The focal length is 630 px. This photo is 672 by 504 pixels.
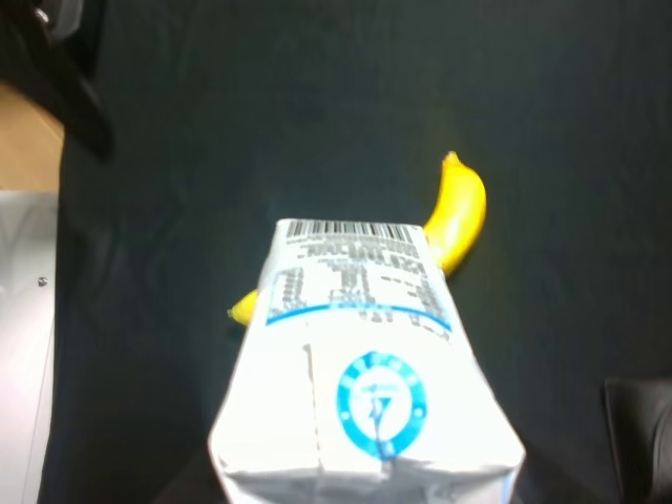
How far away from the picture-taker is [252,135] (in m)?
0.41

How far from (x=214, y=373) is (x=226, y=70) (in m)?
0.20

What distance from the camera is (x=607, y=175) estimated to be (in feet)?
1.24

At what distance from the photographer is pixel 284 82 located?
412mm

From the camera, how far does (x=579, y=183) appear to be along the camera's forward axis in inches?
14.93

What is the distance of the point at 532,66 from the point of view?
39.3cm

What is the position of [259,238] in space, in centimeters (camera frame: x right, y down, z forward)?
(-4.6, -1.1, 39.6)

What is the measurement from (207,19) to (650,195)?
0.30 m

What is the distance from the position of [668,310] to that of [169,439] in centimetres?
30.0

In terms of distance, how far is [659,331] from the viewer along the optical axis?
0.36m

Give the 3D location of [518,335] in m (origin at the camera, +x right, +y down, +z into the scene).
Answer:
(0.106, 0.045, 0.363)

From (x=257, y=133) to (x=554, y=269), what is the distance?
0.661 feet

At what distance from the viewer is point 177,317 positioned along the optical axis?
394 millimetres

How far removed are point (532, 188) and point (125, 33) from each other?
0.28 m

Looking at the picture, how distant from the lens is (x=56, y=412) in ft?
1.26

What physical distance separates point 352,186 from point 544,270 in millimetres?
125

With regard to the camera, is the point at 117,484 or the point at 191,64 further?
the point at 191,64

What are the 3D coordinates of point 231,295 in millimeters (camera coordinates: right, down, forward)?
(-63, 24, 391)

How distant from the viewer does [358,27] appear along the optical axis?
0.41m

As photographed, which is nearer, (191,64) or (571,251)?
(571,251)
